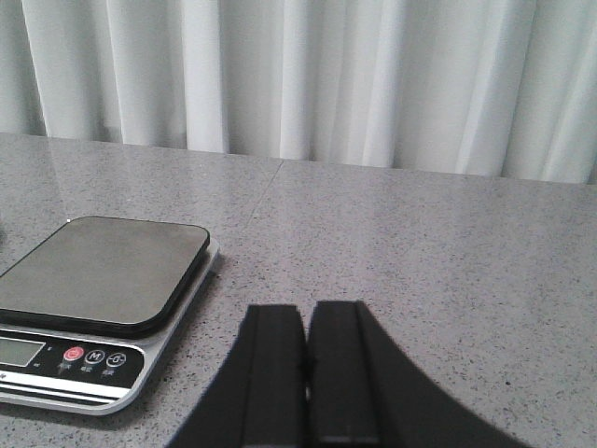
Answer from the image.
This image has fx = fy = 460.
For this image, determine the depth of the spot at (462, 126). (in cm) A rough figure will do.
About 68 cm
what depth is the spot at (285, 38) at
(in cm) A rough figure will do.
About 64 cm
camera to the spot at (115, 431) distance pls
(in cm) A rough figure will do.
About 28 cm
Camera distance of the spot at (176, 382) (cm)? A rough figure will do.
About 31 cm
Order the spot at (15, 82) and the spot at (74, 351) by distance to the camera: which is closest?
The spot at (74, 351)
